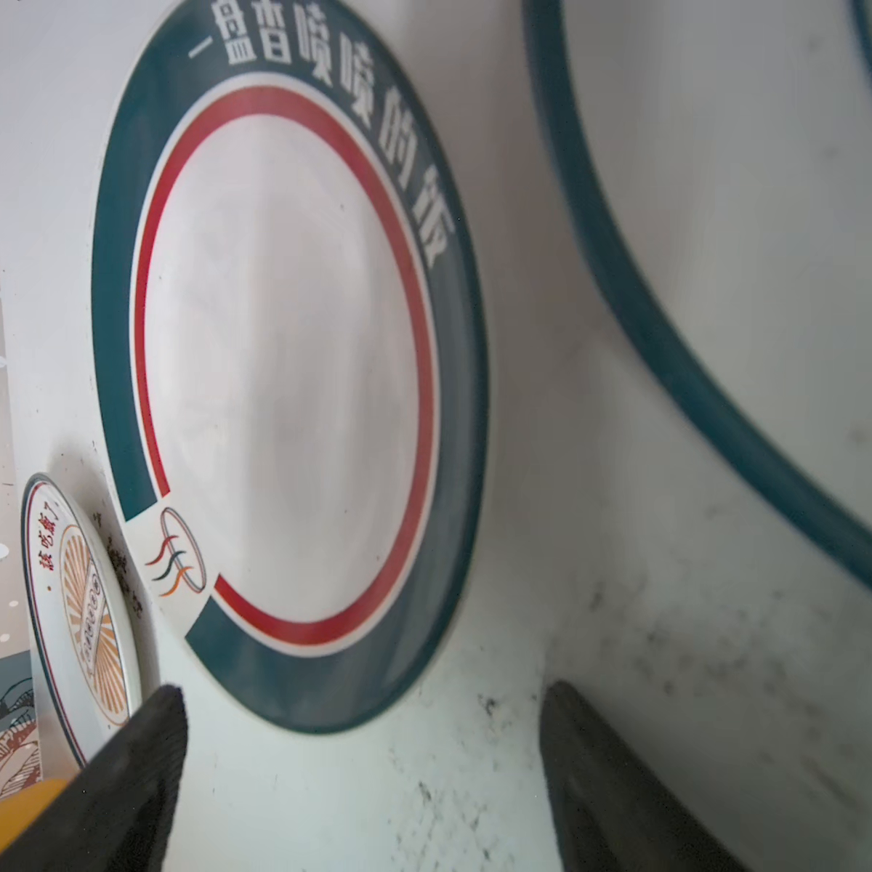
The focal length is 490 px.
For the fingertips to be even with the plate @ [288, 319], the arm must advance 7.5 centimetres.
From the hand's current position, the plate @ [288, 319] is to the left.
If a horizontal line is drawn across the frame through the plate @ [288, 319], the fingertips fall below it.
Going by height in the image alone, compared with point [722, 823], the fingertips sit higher.
